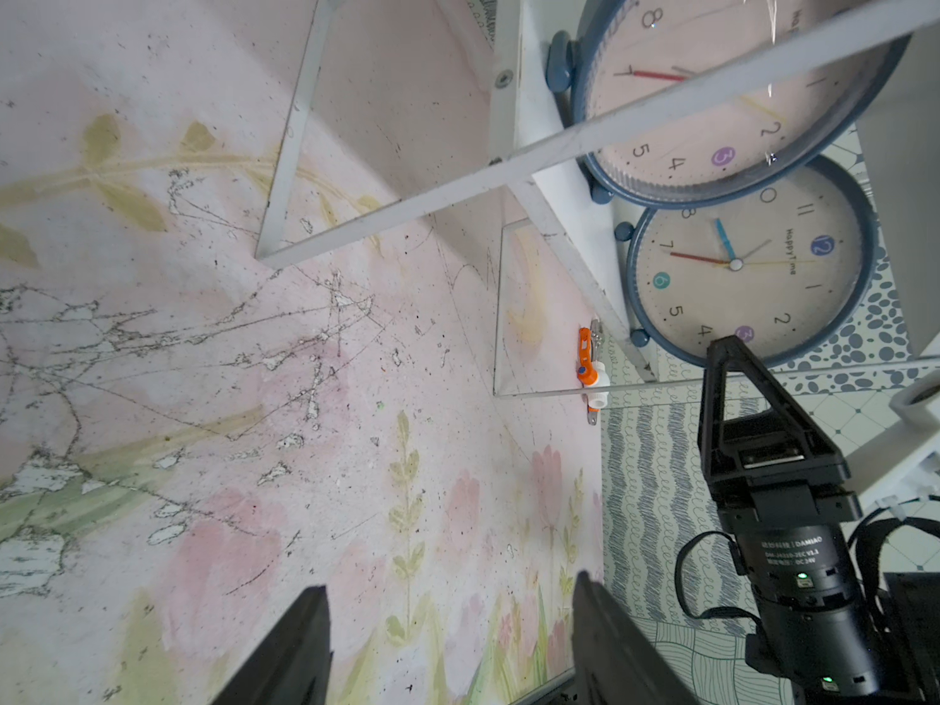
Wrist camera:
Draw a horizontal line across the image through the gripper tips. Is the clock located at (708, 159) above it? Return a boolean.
True.
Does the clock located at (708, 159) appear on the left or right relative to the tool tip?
I'm going with right.
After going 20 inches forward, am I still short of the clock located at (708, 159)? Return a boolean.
False
